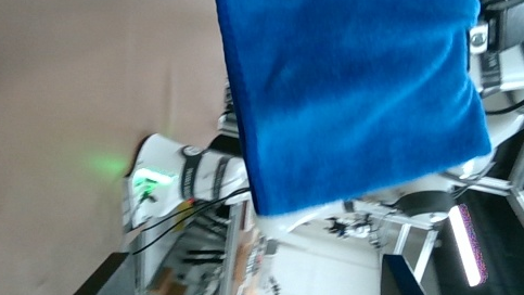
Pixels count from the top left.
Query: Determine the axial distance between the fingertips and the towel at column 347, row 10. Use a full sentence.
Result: The approach depth from the fingertips to the towel is about 5.9 centimetres.
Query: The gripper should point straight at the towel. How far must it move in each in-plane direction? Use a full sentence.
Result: Lining up the fingers on the towel means moving them 4.2 centimetres to the right and 11.3 centimetres up.
